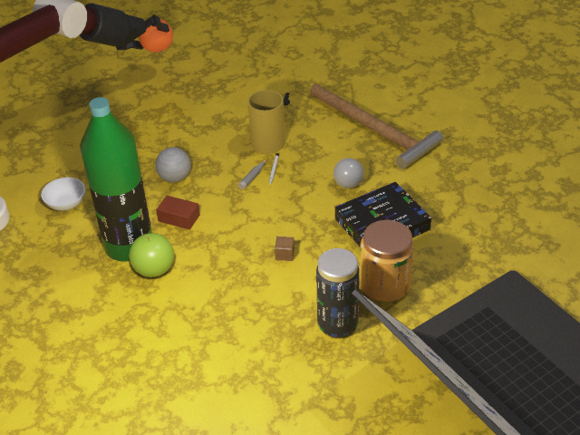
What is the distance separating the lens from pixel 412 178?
180.5cm

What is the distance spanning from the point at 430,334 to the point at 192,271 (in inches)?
16.64

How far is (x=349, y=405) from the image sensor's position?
143.7 cm

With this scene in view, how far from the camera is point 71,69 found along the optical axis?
2.104 metres

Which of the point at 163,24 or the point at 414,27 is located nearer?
the point at 163,24

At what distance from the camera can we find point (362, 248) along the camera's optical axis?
153.9 centimetres

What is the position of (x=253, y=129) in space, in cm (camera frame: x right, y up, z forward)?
(-7.1, 17.1, 184.4)

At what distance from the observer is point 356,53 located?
2113 millimetres

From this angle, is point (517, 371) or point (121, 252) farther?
point (121, 252)

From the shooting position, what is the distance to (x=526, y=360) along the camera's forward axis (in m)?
1.471

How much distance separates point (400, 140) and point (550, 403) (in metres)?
0.639

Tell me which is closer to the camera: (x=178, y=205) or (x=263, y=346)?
(x=263, y=346)

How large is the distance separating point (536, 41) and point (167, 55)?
0.823 m

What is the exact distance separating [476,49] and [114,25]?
31.15 inches

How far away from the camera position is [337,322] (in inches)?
59.06

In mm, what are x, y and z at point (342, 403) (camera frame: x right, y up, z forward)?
(79, -281, 1440)

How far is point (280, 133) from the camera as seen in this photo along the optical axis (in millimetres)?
1853
